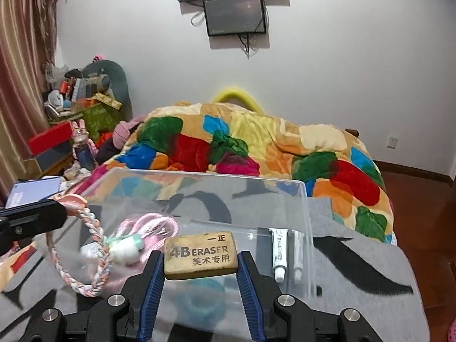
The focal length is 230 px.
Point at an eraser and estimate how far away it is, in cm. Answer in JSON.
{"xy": [201, 255], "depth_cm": 12.0}
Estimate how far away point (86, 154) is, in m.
1.057
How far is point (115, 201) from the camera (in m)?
0.312
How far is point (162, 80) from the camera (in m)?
1.577
